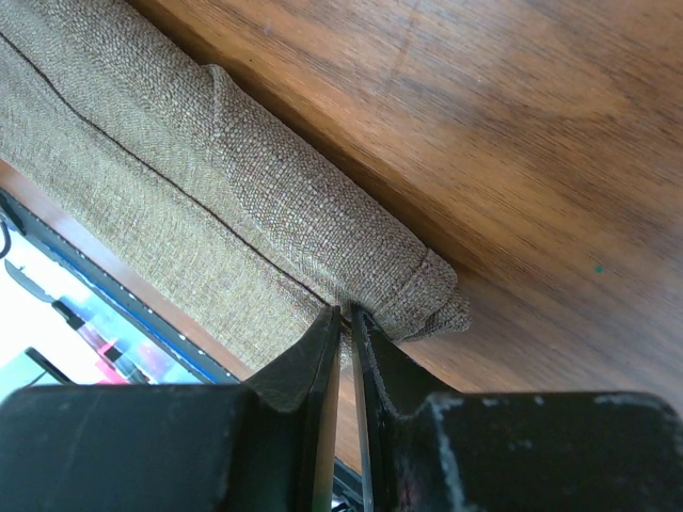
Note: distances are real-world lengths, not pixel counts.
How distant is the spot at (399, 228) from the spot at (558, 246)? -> Approximately 4 centimetres.
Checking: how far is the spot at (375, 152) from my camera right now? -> Approximately 10 centimetres.
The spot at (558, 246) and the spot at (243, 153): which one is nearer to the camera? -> The spot at (558, 246).
